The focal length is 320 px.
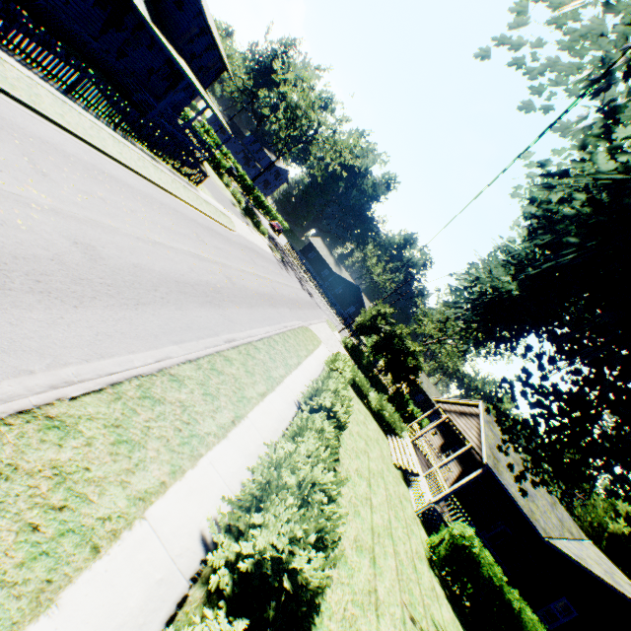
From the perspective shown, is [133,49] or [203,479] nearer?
[203,479]

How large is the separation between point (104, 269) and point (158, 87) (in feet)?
95.7

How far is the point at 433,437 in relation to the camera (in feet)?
107

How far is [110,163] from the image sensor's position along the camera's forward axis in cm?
1188

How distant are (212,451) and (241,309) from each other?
817 cm

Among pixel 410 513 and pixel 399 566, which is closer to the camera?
pixel 399 566

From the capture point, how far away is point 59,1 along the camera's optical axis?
641 inches

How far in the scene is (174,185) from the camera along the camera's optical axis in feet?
56.5

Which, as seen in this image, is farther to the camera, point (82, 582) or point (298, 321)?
point (298, 321)

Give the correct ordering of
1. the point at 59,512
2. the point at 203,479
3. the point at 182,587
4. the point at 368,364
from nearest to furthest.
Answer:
the point at 59,512
the point at 182,587
the point at 203,479
the point at 368,364

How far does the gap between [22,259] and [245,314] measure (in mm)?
8761

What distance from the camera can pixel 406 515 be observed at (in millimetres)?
14969

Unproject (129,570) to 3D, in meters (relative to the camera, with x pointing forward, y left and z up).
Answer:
(3.75, 2.21, -3.03)

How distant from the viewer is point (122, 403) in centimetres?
518

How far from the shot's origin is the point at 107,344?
19.4 feet

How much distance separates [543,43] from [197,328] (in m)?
11.0

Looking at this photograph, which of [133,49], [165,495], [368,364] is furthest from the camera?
[368,364]

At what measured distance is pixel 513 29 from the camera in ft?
24.2

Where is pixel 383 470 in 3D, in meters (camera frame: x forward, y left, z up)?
(16.45, -3.52, -8.10)

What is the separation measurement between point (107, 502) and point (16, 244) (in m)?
4.76

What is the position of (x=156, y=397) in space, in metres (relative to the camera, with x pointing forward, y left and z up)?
(5.91, 2.98, -1.54)

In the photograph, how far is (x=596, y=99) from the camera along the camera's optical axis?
4.52 m

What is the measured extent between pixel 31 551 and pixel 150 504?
1.48m
